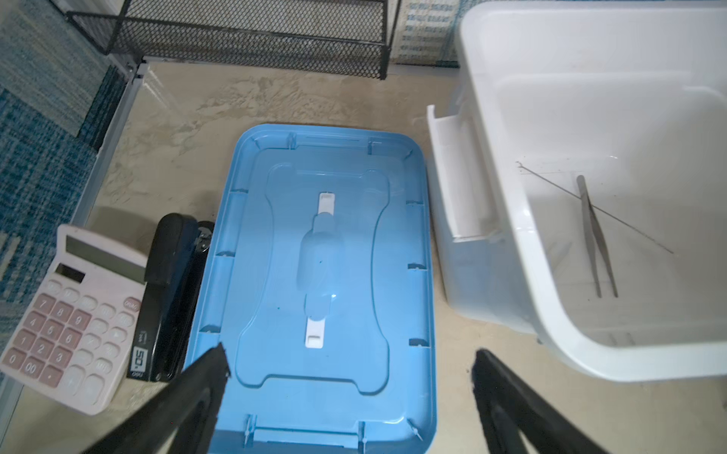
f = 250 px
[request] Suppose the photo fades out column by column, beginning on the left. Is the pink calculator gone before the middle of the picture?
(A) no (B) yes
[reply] (B) yes
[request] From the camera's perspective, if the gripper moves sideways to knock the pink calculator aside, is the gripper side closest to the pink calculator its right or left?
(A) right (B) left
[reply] (B) left
